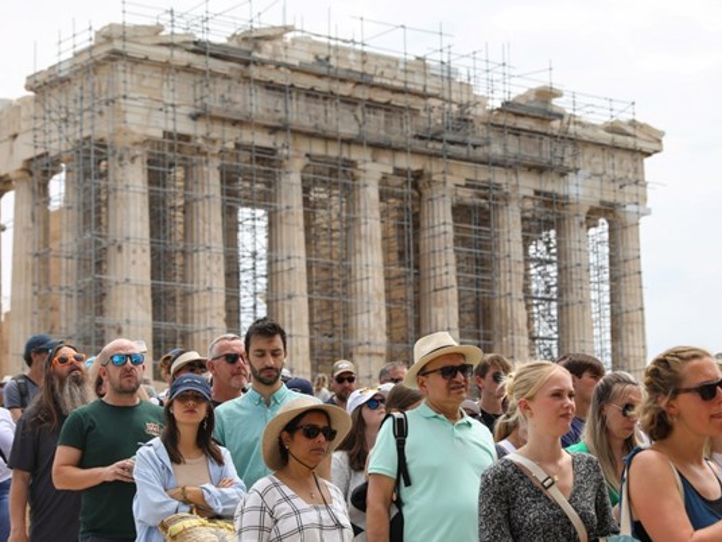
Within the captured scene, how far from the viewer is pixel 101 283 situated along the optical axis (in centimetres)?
3605

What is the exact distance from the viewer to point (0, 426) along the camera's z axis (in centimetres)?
1180

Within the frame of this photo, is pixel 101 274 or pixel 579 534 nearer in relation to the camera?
pixel 579 534

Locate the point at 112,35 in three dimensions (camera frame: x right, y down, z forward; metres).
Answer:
(-5.57, -5.27, 35.88)

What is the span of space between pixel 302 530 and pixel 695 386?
2148 mm

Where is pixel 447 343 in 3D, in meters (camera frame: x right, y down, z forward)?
(0.48, 0.40, 8.86)

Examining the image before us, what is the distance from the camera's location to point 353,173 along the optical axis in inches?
1593

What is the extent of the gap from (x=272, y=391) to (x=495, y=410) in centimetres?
281

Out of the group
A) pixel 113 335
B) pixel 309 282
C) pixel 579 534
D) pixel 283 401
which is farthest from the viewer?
pixel 309 282

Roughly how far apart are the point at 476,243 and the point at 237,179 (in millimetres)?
8458

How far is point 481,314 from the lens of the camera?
45871 mm

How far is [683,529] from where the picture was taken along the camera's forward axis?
615cm

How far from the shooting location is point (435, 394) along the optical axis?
8.68 metres

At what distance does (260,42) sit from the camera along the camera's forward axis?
128 feet

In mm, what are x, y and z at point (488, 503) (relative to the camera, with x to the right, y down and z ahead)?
(579, 1057, 7239)

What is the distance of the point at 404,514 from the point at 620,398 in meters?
1.34

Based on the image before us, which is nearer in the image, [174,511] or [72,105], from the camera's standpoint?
[174,511]

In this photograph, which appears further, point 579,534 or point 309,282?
point 309,282

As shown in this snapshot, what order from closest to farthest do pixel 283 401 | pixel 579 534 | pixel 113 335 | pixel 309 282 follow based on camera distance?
1. pixel 579 534
2. pixel 283 401
3. pixel 113 335
4. pixel 309 282

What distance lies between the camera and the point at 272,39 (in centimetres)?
3906

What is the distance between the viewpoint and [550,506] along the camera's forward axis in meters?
7.23

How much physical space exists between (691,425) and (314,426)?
2152 millimetres

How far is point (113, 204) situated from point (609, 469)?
91.7 feet
